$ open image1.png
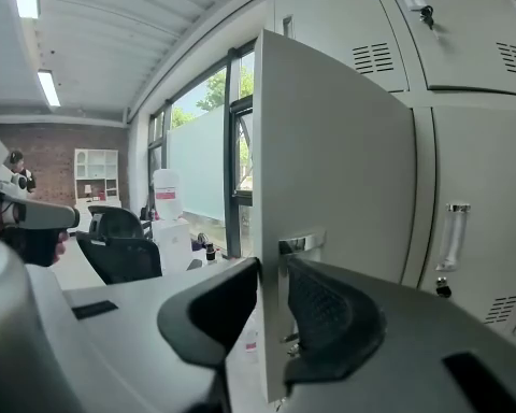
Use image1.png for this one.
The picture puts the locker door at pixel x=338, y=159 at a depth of 107 millimetres.
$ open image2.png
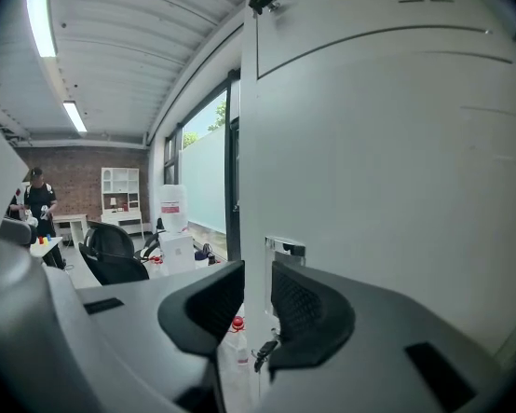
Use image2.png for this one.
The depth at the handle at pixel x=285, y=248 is 130 millimetres.
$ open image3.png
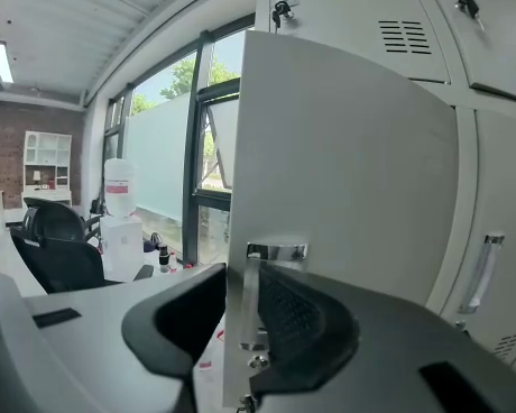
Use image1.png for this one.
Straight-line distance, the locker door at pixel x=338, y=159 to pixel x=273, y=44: 99 millimetres.
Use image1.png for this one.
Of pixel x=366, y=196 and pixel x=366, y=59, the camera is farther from pixel x=366, y=59.
